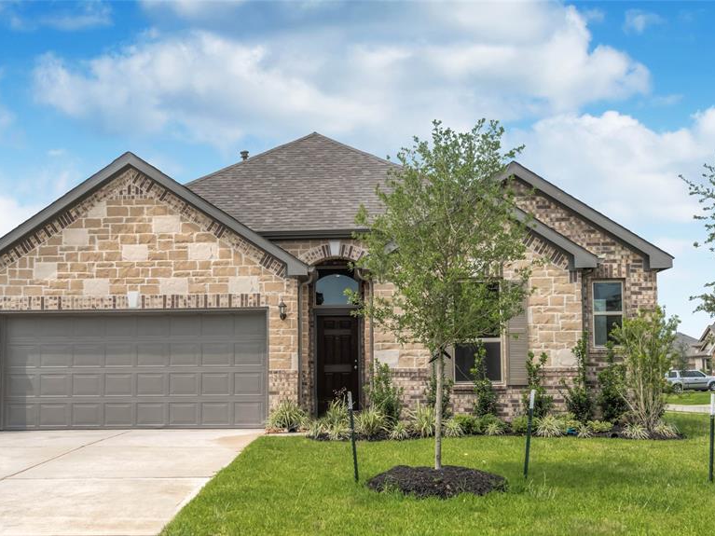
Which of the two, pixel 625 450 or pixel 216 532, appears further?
pixel 625 450

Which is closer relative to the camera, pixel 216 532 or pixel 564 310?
pixel 216 532

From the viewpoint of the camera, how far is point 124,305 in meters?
16.6

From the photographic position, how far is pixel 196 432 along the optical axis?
52.1 feet

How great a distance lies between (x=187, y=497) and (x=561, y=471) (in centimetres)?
491

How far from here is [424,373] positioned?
16.5 meters

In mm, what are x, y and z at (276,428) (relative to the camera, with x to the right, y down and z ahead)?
(-1532, 3027, 15711)

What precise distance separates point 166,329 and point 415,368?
5076 mm

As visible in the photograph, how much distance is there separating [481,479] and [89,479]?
489 cm

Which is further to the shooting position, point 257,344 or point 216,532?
point 257,344

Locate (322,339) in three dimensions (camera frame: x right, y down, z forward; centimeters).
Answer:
(-80, 161, 1874)

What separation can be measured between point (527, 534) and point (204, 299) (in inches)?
400

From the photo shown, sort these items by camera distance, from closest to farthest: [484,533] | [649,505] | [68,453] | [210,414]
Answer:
[484,533] → [649,505] → [68,453] → [210,414]

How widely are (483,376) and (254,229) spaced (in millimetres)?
5750

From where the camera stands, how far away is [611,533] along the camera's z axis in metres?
7.65

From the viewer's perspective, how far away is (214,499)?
9019mm

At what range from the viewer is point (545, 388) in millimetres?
16630

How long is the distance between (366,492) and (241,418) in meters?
7.69

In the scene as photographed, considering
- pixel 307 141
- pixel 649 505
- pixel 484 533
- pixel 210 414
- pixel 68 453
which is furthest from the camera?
pixel 307 141

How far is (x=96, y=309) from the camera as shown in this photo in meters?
16.6

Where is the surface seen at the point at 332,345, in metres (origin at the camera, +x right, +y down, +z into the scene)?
(-0.57, 1.74, 18.78)

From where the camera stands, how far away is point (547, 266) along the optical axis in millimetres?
16854

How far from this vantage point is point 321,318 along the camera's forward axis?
1881cm
